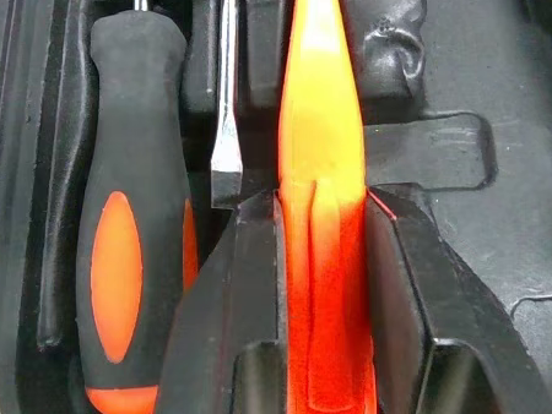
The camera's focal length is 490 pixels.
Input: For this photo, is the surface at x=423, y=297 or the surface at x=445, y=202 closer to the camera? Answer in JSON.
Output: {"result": "surface at x=423, y=297"}
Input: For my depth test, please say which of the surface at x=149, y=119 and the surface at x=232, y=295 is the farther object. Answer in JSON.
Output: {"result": "surface at x=149, y=119"}
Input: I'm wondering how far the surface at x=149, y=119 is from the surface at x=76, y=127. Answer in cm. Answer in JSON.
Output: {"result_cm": 1.7}
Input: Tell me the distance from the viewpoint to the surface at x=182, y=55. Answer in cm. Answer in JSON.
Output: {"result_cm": 10.8}
